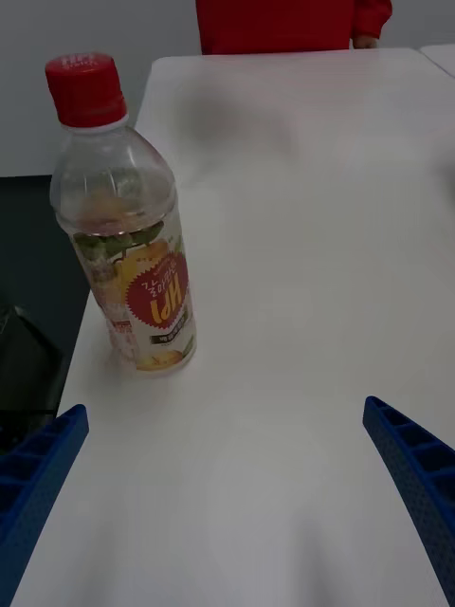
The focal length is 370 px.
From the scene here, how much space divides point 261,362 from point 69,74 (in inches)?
8.85

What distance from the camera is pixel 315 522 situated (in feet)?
0.73

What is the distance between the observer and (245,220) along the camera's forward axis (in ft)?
1.40

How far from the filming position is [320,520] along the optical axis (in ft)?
0.73

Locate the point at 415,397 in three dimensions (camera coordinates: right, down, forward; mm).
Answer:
(144, 68, 277)

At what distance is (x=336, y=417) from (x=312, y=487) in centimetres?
5.3

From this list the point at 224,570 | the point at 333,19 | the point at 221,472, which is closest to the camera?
the point at 224,570

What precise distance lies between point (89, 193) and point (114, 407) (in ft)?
0.51

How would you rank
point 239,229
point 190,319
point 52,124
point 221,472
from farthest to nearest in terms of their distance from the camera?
point 52,124
point 239,229
point 190,319
point 221,472

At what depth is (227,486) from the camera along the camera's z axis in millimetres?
237

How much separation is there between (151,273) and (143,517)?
0.15 metres

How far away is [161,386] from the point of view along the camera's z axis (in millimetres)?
281

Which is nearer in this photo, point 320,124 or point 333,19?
point 320,124

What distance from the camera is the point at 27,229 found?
1.72 m

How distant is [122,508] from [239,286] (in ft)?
0.68

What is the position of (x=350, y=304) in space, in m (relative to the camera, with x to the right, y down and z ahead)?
(0.116, -0.001, 0.341)

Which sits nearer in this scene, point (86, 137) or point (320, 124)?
point (86, 137)

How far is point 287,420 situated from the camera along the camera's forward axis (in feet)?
0.87

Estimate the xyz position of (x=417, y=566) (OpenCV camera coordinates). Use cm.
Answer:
(10.9, 14.6, 20.7)

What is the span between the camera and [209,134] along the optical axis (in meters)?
0.57

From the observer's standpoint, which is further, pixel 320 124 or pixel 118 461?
pixel 320 124

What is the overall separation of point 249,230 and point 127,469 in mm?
271

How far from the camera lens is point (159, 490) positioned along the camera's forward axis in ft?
0.76
